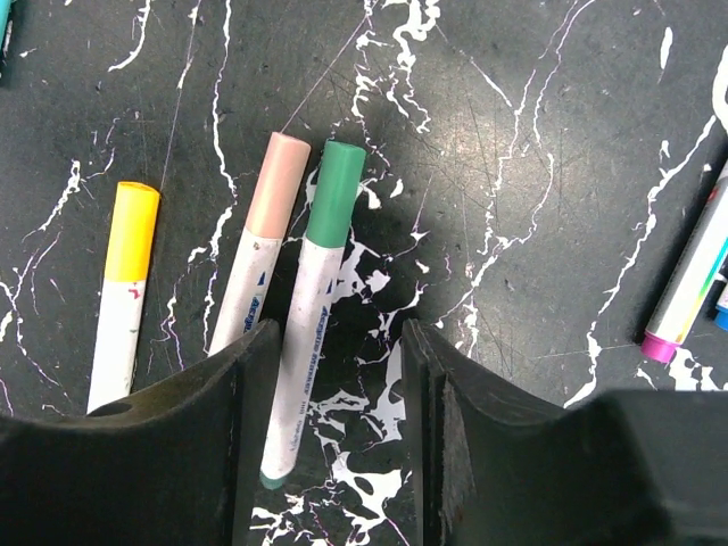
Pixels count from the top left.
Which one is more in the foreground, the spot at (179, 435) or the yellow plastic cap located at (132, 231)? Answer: The spot at (179, 435) sits closer.
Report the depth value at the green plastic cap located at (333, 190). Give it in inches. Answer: 5.2in from the camera.
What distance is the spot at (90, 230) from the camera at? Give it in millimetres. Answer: The depth is 147mm.
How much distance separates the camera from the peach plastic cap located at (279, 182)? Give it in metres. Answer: That's 0.131m.
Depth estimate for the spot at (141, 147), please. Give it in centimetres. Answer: I'd say 13.9cm.
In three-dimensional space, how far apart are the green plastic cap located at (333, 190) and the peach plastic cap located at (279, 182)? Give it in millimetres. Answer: The distance is about 16mm.
